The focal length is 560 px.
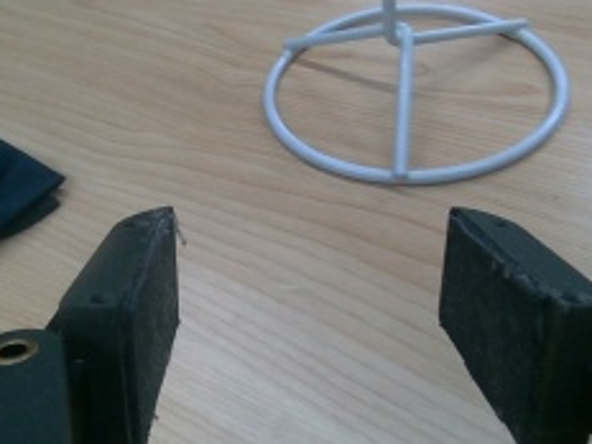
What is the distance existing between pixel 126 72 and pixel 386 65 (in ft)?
0.469

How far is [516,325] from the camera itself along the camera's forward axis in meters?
0.079

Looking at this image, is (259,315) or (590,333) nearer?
(590,333)

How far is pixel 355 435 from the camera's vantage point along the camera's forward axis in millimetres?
161

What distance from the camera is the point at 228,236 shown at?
217mm

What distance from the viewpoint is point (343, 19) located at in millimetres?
305

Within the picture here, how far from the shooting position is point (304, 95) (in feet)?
0.888

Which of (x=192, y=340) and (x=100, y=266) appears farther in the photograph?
(x=192, y=340)

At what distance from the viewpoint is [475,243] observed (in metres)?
0.092

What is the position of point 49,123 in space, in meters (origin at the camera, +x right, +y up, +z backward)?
(-0.129, 0.051, -0.283)

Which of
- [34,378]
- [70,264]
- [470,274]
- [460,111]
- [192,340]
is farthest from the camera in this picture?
[460,111]

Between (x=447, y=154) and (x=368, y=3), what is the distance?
0.135 meters

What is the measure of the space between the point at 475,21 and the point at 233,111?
0.136 meters

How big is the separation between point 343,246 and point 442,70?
117 millimetres

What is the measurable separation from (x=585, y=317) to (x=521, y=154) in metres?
0.164

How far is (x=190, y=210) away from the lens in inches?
8.98

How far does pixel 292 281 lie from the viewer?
198 mm

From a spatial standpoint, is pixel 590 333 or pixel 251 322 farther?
pixel 251 322

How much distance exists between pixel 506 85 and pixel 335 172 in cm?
9.4

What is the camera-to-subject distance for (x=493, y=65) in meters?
0.268

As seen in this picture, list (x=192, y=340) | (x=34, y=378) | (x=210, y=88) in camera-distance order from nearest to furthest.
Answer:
1. (x=34, y=378)
2. (x=192, y=340)
3. (x=210, y=88)

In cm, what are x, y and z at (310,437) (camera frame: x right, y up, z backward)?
(0.4, -6.3, -16.2)

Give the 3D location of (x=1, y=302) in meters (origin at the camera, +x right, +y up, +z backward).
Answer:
(-0.113, -0.031, -0.207)
